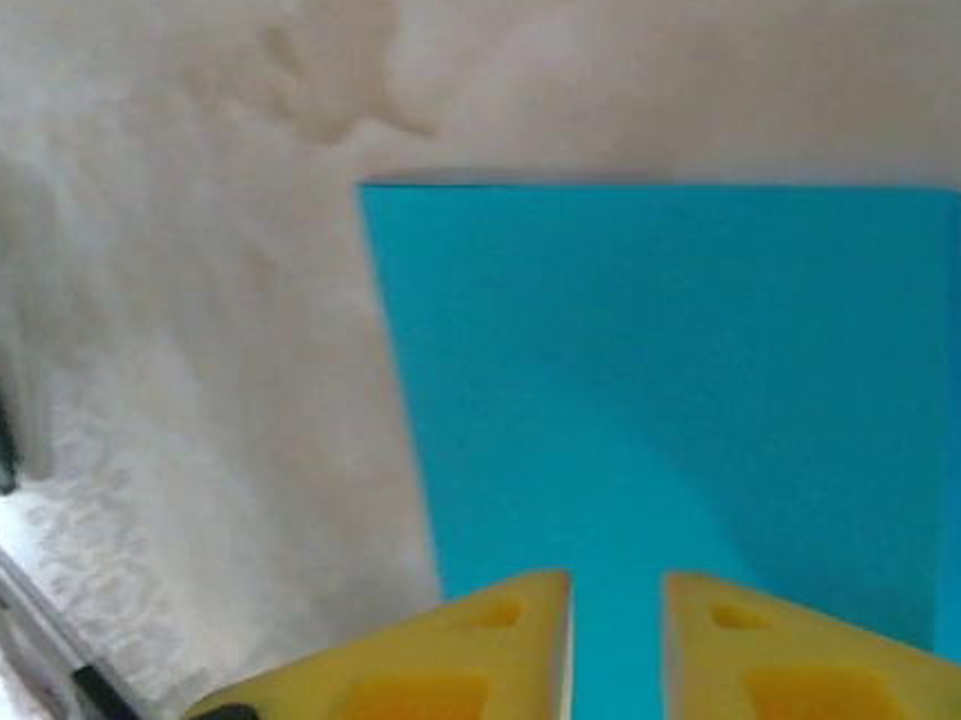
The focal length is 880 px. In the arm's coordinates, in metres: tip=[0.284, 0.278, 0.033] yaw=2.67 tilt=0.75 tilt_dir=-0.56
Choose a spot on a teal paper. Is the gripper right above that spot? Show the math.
Teal paper: pixel (661, 375)
Spot straight below the gripper: (734, 524)
Error right in the image ≈ -0.012 m
Error up in the image ≈ 0.016 m
Image right, in the arm's axes = (cos(yaw), sin(yaw)) = (cos(2.67), sin(2.67)) = (-0.891, 0.454)
Image up, in the arm's axes = (-sin(yaw), cos(yaw)) = (-0.454, -0.891)
Move = error right × image right + error up × image up = -0.012 × (-0.891, 0.454) + 0.016 × (-0.454, -0.891) = (0.003, -0.020) m
Goal = tip + move = (0.284, 0.278) + (0.003, -0.020) = (0.287, 0.258) m
Distance to move = √(0.003² + (-0.020)²) = 0.02022 m
Lined up (within 0.02 m)? 0.02022 ≥ 0.02, so no
